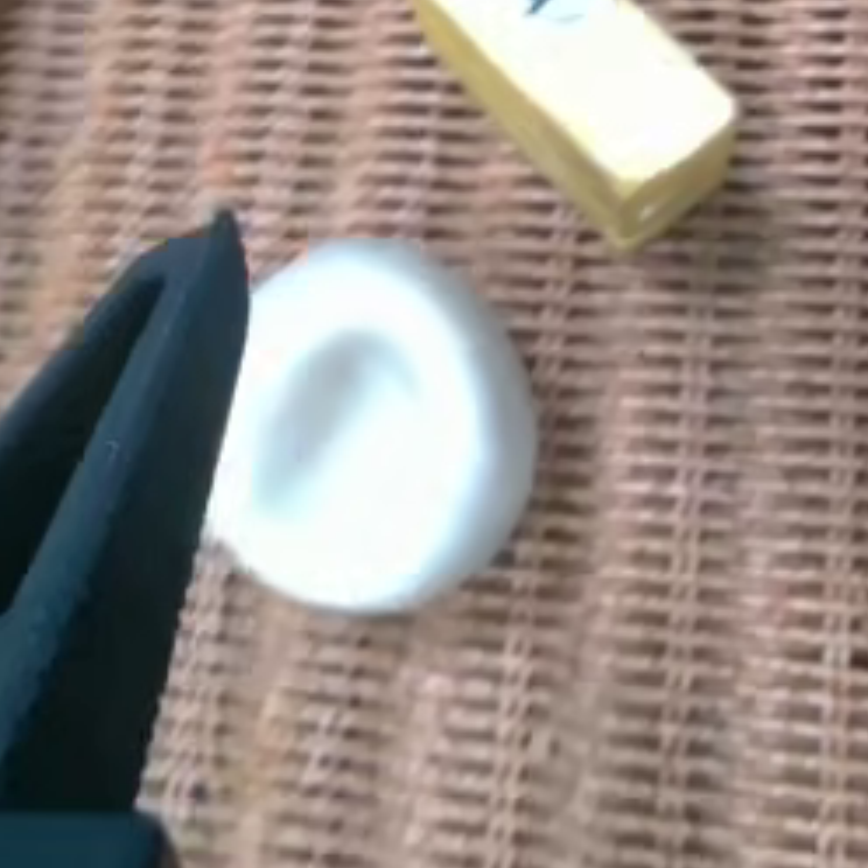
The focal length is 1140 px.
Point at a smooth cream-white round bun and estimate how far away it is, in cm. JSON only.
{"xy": [372, 481], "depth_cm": 18.7}
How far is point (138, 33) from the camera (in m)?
0.239
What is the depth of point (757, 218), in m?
0.225
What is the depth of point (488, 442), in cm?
18.7
